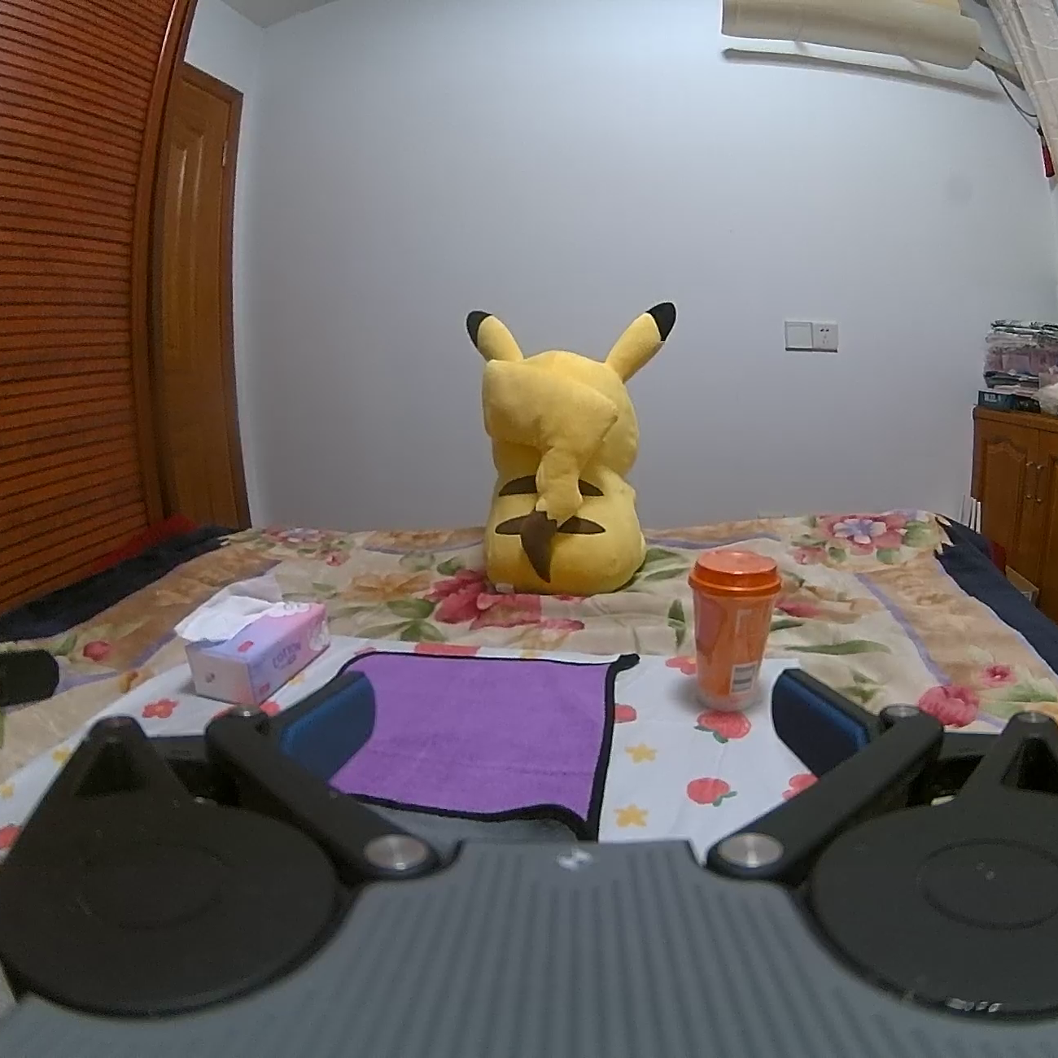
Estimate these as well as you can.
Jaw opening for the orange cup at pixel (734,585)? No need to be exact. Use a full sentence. The orange cup at pixel (734,585) is roughly 6 cm across.
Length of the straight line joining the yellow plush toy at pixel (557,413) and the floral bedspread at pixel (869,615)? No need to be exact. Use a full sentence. The 3D distance between the yellow plush toy at pixel (557,413) and the floral bedspread at pixel (869,615) comes to 50 cm.
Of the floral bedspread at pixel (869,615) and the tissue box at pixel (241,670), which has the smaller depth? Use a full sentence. Of the floral bedspread at pixel (869,615) and the tissue box at pixel (241,670), nearest the camera position is the tissue box.
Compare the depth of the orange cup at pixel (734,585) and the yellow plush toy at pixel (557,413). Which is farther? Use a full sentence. Of the orange cup at pixel (734,585) and the yellow plush toy at pixel (557,413), the one sitting further away is the yellow plush toy.
